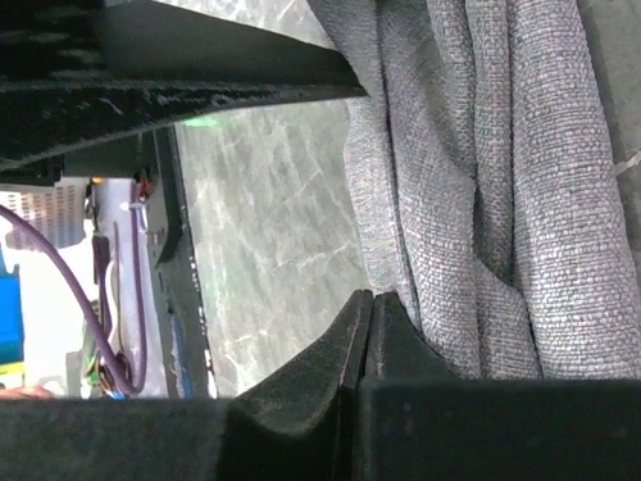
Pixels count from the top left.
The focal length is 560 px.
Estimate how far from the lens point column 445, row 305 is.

0.108 metres

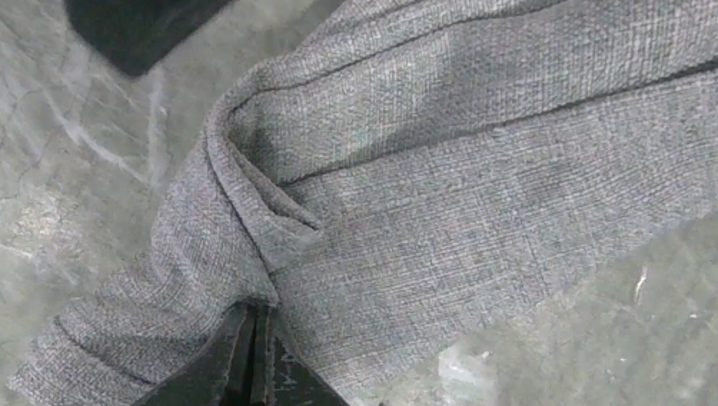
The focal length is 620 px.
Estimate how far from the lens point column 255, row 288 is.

0.146 metres

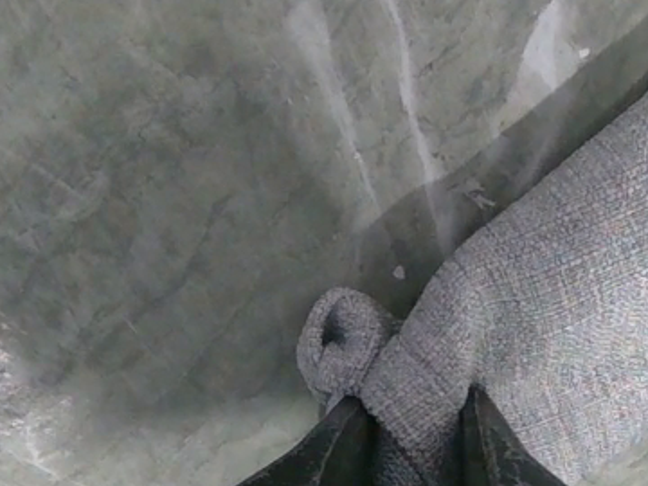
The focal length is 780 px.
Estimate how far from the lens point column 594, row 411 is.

0.144 metres

